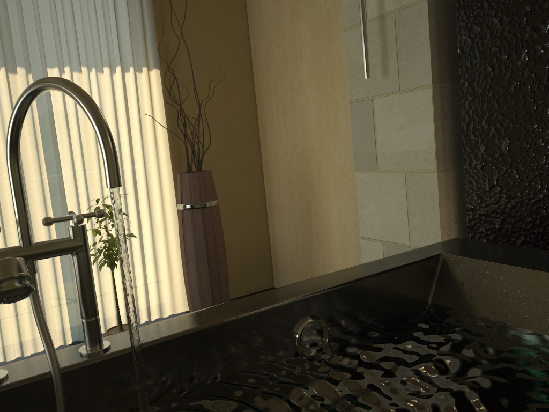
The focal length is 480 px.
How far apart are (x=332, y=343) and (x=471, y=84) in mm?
1055

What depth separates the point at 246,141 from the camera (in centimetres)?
343

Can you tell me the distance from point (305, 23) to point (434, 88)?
1.33 m

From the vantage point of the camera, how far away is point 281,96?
10.4 feet

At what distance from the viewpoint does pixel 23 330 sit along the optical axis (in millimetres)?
2691

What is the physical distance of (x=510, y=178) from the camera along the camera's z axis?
1542 mm

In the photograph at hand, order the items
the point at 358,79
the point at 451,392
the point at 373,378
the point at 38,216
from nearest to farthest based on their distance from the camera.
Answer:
the point at 451,392, the point at 373,378, the point at 358,79, the point at 38,216

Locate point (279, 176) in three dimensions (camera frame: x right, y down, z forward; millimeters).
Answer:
(32, -154, 3336)

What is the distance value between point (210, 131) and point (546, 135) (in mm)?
2262

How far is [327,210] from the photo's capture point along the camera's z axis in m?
2.91

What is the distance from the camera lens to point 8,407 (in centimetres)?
74

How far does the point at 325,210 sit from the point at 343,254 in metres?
0.29

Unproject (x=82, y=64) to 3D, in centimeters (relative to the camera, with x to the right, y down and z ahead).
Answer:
(-113, -80, 281)

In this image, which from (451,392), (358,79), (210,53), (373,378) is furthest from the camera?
(210,53)

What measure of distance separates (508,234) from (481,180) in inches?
7.8

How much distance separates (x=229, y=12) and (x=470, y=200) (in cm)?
232

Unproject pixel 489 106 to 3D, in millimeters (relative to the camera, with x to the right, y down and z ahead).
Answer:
(710, -304, 1567)

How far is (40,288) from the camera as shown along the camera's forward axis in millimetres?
2735

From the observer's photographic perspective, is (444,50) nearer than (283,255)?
Yes

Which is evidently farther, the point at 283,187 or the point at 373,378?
the point at 283,187

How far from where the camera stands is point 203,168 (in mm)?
3274

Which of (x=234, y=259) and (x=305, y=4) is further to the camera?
(x=234, y=259)

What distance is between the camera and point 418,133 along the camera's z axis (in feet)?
5.95
